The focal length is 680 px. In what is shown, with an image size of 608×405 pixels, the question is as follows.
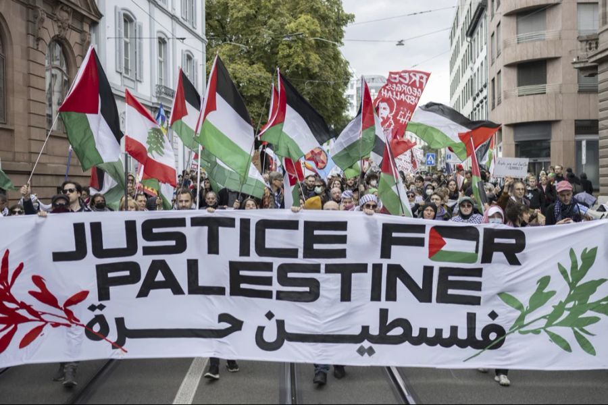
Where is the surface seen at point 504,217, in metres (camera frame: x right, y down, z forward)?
(2.31, 0.18, 7.83)

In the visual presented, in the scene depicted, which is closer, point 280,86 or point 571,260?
point 571,260

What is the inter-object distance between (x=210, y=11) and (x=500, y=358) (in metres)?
38.4

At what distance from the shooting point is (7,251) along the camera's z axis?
6.21 metres

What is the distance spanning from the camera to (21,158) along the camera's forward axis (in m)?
18.0

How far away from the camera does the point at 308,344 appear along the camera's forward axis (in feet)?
20.2

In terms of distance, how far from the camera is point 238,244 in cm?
639

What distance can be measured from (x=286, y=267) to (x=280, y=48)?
3308 cm

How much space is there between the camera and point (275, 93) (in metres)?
10.2

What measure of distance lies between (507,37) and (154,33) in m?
21.4

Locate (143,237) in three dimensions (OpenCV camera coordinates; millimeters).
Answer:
(-1500, 332, 6355)

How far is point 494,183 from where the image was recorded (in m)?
19.9

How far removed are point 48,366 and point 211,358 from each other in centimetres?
170

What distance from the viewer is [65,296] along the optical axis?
621 centimetres

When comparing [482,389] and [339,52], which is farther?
[339,52]

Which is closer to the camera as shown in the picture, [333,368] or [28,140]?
[333,368]

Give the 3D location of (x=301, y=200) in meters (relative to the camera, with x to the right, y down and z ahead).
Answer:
(-0.04, -0.03, 11.10)

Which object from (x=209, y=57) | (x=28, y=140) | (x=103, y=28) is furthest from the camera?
(x=209, y=57)

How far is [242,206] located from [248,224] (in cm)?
154

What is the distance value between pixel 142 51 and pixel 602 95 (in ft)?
58.4

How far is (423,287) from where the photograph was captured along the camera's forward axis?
6.32 meters

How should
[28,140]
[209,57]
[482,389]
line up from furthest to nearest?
[209,57] > [28,140] > [482,389]

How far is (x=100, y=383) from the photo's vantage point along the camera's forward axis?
5934 millimetres
